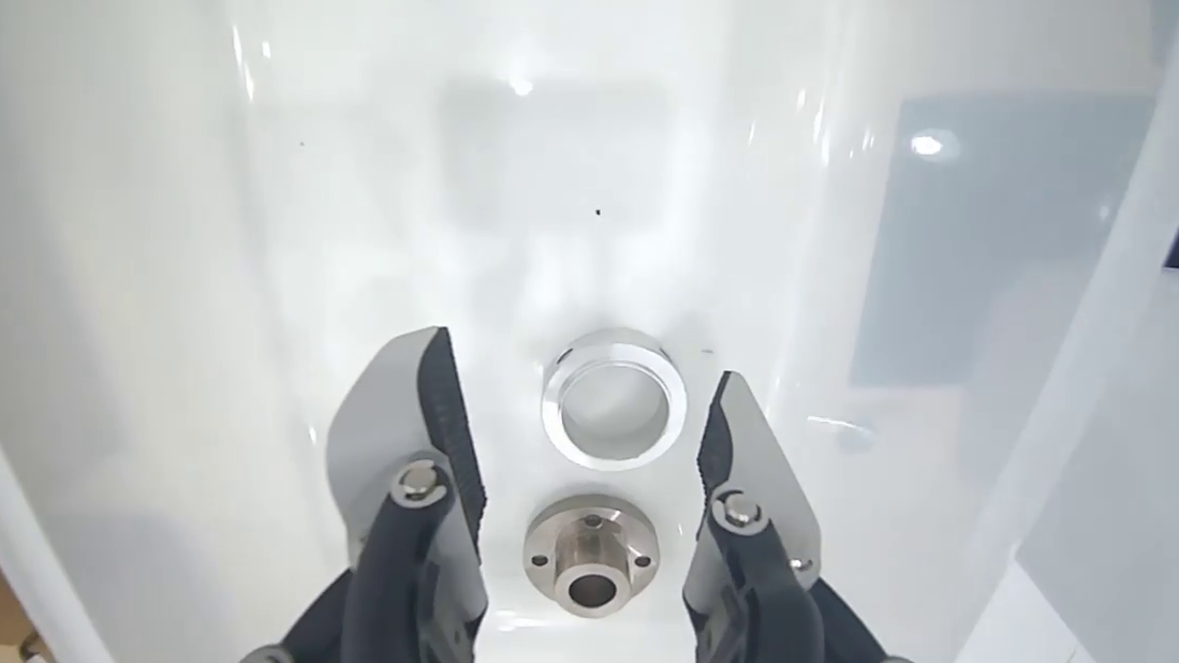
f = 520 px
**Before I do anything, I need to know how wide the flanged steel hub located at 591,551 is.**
I'd put it at 5.5 cm.

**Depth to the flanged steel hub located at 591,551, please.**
Roughly 19.4 cm.

